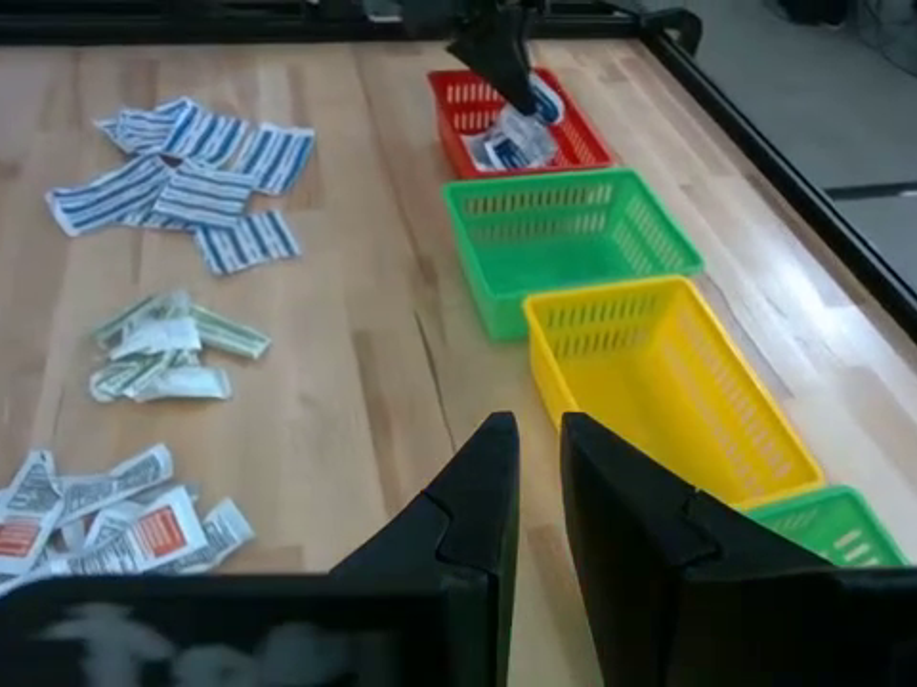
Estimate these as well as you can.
Q: In this picture, the thin white packet seen at x=90, y=489 is left of the gripper or right?
A: Left
Q: how far is the thin white packet seen at x=90, y=489 off the gripper line vertically in the hand cam
A: Down 0.124 meters
Q: Along the tool's pointing axis, how far past the tip is the thin white packet seen at x=90, y=489?
A: 0.165 meters
